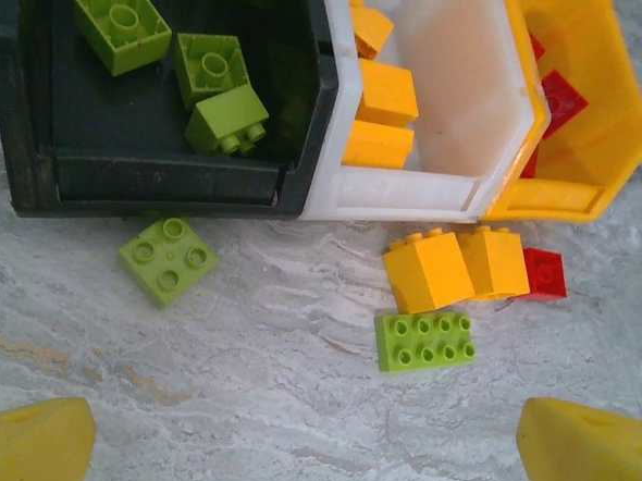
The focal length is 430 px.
Turn the image a quarter turn anticlockwise: which of the lime square lego located at 224,125 or the green brick located at 418,342 is then nearer the right-hand edge?
[A] the green brick [B] the lime square lego
[A] the green brick

For a viewer looking at a mirror reflection of this photo, which item sits on the left-hand side, the lime square lego located at 224,125 or the green brick located at 418,342?
[A] the lime square lego [B] the green brick
[B] the green brick

With the camera held level facing south, which way from centre lies the square green lego located at 167,258, east or west?
[A] east [B] west
[A] east

With pixel rows counted downward from the top edge, which has the smaller row number, the square green lego located at 167,258 or the lime square lego located at 224,125?
[A] the square green lego [B] the lime square lego
[B] the lime square lego

